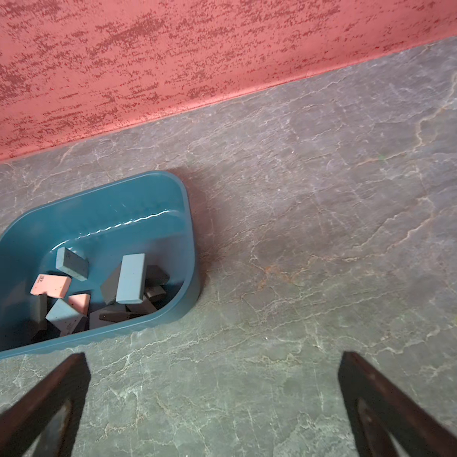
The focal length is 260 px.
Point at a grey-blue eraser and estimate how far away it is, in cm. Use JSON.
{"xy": [129, 294], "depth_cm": 24.6}
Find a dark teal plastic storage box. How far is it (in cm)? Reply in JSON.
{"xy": [131, 216], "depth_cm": 35.1}
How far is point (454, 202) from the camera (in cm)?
27.1
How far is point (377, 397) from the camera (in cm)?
7.4
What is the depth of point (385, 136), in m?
0.331
